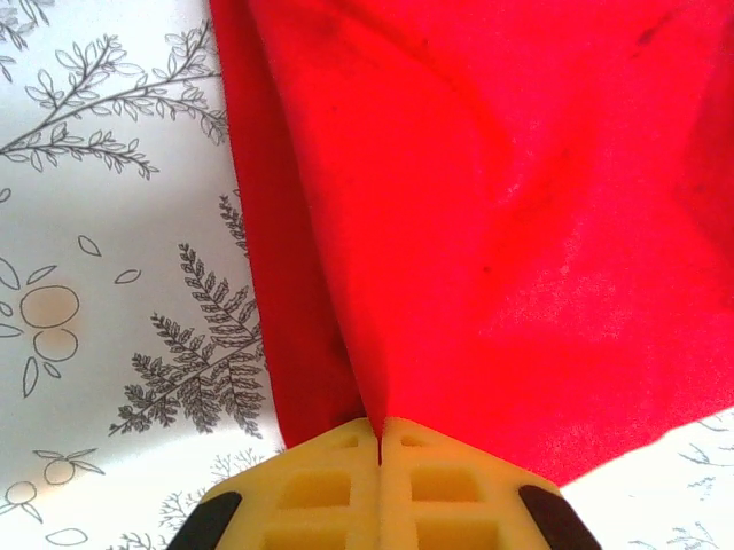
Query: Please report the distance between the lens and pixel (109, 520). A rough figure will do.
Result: 12 cm.
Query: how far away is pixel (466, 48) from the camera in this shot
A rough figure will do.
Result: 14 cm.
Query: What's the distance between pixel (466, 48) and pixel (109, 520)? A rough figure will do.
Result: 17 cm.
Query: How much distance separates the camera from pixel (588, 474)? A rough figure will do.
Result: 19 cm.
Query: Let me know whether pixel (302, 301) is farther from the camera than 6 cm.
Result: Yes.
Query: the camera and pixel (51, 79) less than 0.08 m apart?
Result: No.
